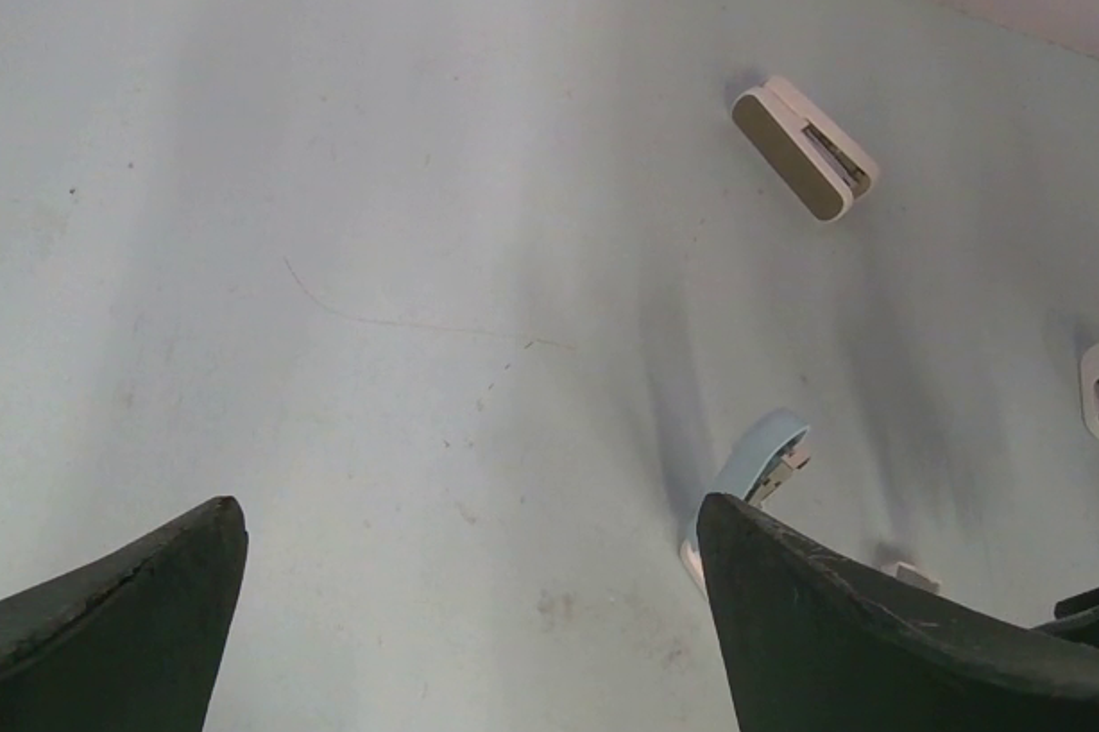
**Question:** Tell me the distance from the viewpoint to the white-capped stapler at (802, 142). In cm, please. Answer in a sentence.
**Answer:** Its depth is about 49.7 cm.

**Question:** What's the physical length of the white-capped stapler at (802, 142) (cm)? Tell me briefly.
**Answer:** About 9.9 cm.

**Question:** The white-capped stapler at (802, 142): how wide (cm)? Tell me briefly.
**Answer:** About 5.0 cm across.

